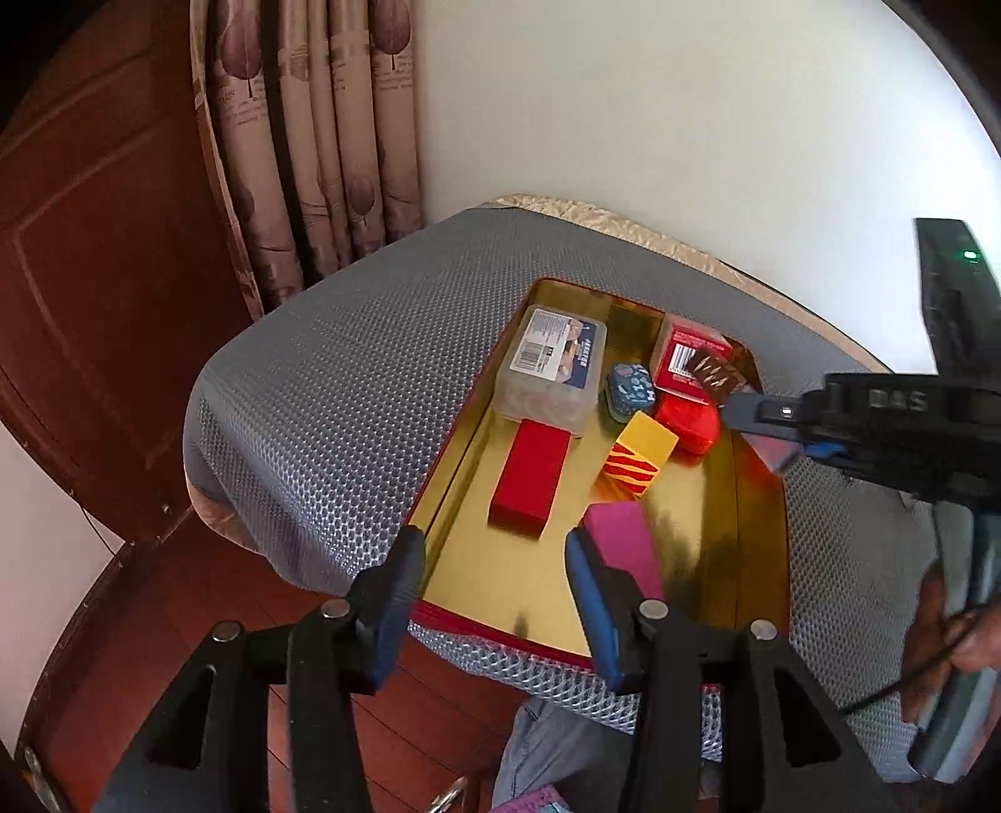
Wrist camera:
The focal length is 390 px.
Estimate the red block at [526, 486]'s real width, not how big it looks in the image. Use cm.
Probably around 3.0 cm.
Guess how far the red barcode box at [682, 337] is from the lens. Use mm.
About 219 mm from the camera.
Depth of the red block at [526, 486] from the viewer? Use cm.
Somewhere near 19.9 cm.
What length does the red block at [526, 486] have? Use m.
I'd put the red block at [526, 486] at 0.064 m.
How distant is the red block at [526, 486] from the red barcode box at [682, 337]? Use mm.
About 138 mm.
